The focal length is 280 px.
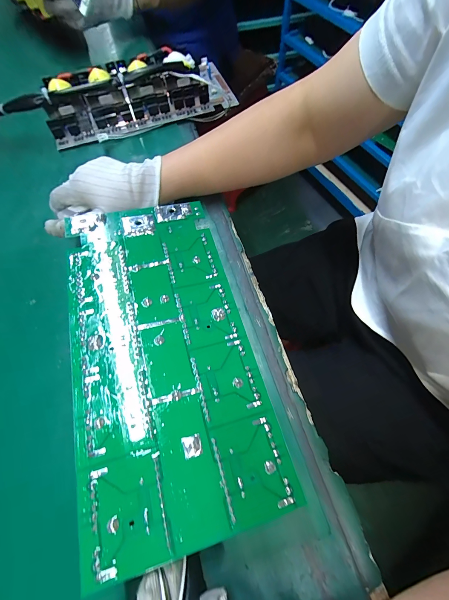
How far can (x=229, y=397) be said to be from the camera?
0.692 ft

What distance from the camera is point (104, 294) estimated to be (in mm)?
243

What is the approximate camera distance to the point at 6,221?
0.355 m

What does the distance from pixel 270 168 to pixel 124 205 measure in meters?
0.178

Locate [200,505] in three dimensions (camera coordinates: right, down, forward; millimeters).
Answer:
(-15, 130, 176)

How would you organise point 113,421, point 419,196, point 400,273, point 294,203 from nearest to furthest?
1. point 113,421
2. point 419,196
3. point 400,273
4. point 294,203

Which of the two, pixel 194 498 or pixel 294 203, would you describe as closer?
pixel 194 498

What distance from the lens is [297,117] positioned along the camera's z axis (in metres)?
0.302

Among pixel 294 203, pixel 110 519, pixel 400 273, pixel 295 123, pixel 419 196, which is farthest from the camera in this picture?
pixel 294 203

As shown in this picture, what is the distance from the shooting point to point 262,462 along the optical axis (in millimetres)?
192

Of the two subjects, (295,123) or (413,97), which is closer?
(413,97)

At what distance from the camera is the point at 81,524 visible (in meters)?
0.167

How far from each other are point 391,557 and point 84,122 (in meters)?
1.029

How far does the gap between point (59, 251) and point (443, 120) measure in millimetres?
395

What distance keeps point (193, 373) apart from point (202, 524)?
3.68 inches

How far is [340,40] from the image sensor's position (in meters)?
1.177

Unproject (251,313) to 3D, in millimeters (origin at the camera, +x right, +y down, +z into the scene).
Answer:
(29, 14, 292)

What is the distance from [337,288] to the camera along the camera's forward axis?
0.458 metres

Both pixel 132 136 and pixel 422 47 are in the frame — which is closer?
pixel 422 47

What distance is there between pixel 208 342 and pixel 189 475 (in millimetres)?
94

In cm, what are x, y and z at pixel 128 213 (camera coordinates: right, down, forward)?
(-10.0, -8.9, 28.9)

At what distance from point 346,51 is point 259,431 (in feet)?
1.180

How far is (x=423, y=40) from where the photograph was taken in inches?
8.08
